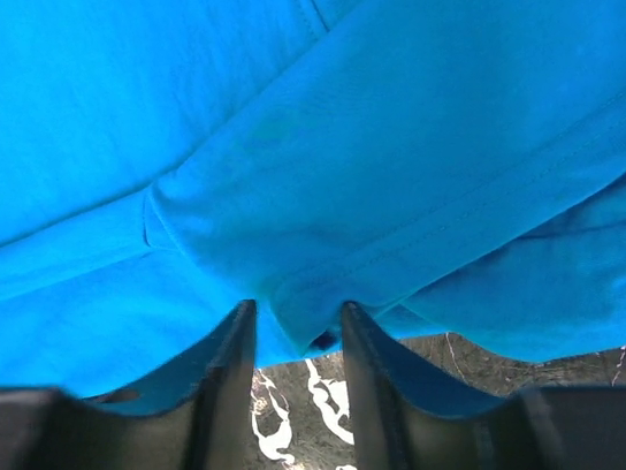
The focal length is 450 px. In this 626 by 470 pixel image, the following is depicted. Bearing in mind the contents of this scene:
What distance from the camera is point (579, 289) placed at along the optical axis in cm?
12.4

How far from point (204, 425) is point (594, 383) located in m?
0.155

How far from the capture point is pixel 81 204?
7.55 inches

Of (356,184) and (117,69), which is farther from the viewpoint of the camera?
(117,69)

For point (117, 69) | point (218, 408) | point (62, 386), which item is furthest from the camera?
point (62, 386)

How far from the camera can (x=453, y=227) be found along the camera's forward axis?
136 millimetres

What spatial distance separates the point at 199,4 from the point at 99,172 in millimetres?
78

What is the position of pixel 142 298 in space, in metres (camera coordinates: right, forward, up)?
(-0.076, 0.197, -0.028)

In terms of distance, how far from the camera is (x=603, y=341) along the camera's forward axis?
4.96 inches

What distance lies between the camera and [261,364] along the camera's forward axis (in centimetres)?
18.4

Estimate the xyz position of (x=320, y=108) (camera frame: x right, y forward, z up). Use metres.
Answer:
(0.002, 0.144, 0.040)

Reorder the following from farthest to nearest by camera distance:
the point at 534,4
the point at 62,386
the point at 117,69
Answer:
1. the point at 62,386
2. the point at 117,69
3. the point at 534,4

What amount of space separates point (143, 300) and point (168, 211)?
0.053m

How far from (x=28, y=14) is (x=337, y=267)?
15.3 centimetres

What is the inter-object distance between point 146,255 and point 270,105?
0.085 meters

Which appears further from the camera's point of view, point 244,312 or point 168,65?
point 168,65

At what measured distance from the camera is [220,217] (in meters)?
0.161

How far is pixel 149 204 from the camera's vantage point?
171mm

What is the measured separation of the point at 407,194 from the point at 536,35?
0.054m

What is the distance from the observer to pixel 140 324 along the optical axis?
202mm

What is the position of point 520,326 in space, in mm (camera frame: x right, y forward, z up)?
(61, 131, -27)

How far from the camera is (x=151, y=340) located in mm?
203

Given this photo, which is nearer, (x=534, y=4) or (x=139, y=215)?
(x=534, y=4)
